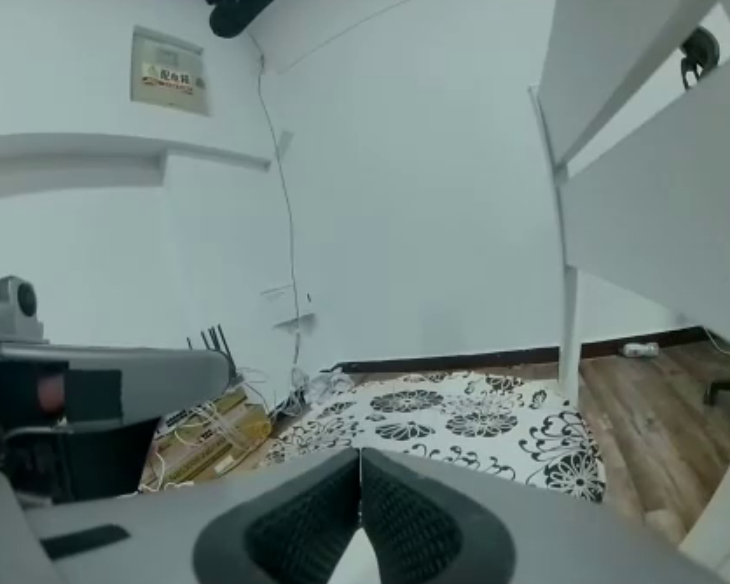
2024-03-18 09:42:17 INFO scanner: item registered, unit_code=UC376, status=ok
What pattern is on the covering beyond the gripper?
It has a black floral pattern with swirls on a white background.

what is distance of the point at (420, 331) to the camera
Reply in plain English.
54.1 inches, roughly.

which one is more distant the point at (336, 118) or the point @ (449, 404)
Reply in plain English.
The more distant is the point at (336, 118).

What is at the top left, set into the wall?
It is a pale rectangular panel with a label bearing Chinese characters.

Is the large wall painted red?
No, it's white.

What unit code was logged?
UC376

